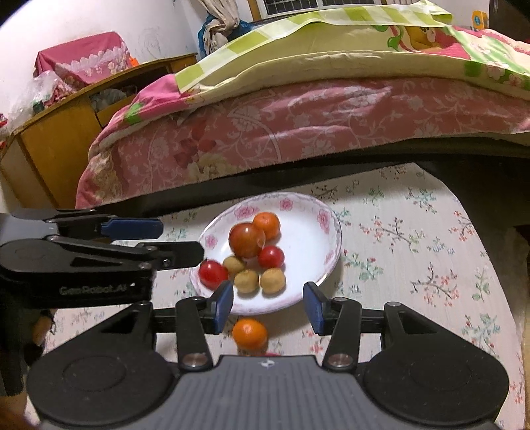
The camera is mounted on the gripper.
Would you mind estimating how wide the large tomato is? 40 millimetres
whats closer to the camera the loose orange or the large tomato the loose orange
Estimate the distance between the camera and the white floral plate. 299 millimetres
